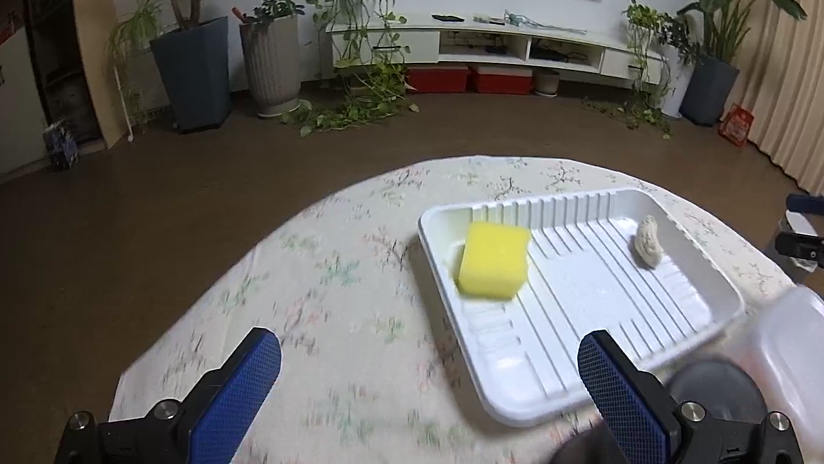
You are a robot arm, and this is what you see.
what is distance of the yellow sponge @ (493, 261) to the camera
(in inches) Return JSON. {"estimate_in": 10.9}
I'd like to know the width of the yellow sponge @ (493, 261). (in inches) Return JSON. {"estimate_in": 2.3}
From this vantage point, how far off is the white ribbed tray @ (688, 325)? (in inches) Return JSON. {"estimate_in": 10.1}
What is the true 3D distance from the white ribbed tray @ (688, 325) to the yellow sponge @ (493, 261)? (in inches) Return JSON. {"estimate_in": 7.7}
